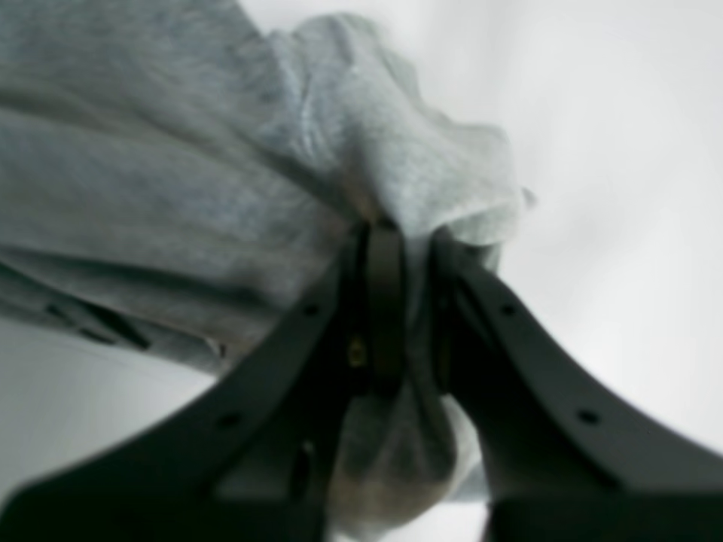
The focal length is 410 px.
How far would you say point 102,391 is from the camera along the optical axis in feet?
0.628

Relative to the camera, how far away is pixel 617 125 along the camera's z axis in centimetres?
19.8

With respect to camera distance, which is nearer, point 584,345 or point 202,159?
point 202,159

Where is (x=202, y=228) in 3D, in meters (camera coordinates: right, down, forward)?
(-0.051, -0.014, 0.143)

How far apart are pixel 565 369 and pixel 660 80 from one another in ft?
0.710

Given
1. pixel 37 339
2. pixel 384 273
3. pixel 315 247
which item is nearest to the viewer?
pixel 384 273

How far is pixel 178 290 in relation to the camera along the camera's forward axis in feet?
0.484

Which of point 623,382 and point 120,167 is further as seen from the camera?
point 623,382

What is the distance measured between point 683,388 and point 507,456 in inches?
7.60

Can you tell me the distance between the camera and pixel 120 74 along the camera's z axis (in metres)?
0.145

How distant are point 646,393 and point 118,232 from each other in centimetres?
24.5

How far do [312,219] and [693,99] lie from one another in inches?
8.43

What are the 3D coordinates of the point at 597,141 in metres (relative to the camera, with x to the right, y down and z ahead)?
(0.121, -0.066, 0.198)

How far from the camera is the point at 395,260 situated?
0.097 m

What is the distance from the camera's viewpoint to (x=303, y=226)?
138mm

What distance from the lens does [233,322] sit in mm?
146

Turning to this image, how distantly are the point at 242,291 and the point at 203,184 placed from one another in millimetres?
37

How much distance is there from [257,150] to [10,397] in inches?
6.11

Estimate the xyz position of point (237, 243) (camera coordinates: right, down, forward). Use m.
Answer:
(-0.040, -0.009, 0.142)

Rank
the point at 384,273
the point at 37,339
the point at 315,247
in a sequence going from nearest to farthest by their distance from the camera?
1. the point at 384,273
2. the point at 315,247
3. the point at 37,339

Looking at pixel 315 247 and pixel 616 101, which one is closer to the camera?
pixel 315 247

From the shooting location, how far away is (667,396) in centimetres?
19.8

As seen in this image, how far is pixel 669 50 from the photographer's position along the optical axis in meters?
0.199
